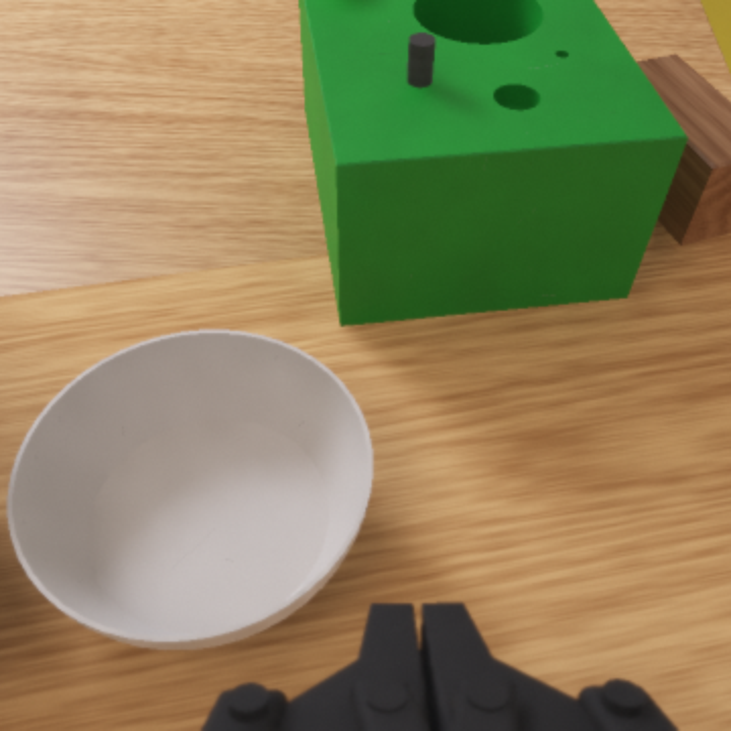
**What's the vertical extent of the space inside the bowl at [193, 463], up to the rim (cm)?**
2.6cm

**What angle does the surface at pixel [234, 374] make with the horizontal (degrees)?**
67°

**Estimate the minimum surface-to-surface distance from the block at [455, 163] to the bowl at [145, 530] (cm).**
4.0cm

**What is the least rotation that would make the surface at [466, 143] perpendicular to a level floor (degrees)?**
89°

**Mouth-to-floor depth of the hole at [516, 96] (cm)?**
0.7cm

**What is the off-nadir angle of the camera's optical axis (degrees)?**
39°

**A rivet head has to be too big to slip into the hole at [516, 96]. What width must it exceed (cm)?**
1.4cm

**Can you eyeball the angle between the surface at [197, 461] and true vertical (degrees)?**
90°

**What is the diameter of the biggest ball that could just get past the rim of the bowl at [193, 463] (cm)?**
8.4cm

